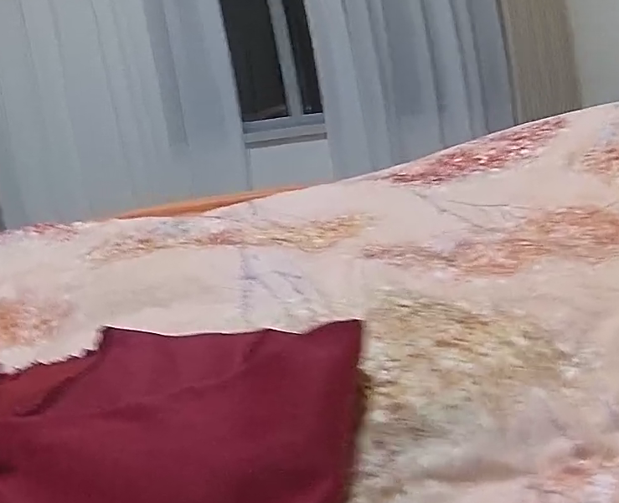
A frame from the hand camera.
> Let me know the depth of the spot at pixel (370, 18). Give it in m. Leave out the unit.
2.57
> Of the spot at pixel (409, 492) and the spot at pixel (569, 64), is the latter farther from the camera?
yes
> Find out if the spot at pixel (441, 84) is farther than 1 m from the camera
yes
